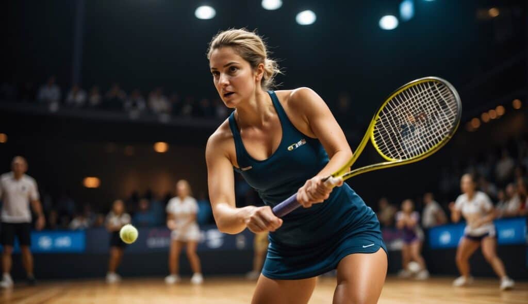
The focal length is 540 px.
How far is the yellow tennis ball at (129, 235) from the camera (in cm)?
331.6
